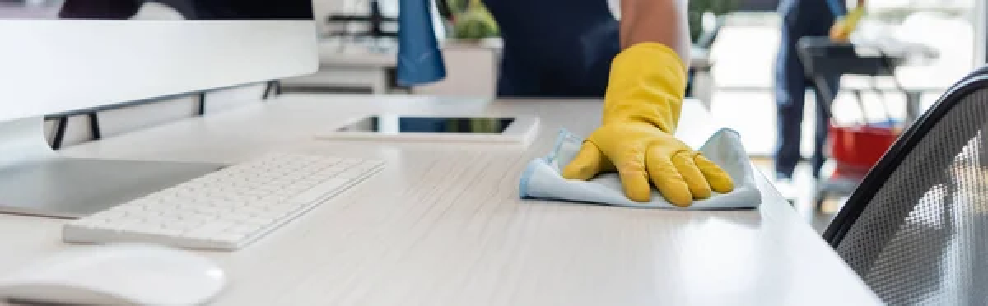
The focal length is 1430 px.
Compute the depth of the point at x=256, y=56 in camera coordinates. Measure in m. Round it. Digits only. 1.6
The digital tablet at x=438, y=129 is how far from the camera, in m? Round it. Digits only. 1.7
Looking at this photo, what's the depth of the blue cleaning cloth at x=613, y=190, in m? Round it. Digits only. 1.3
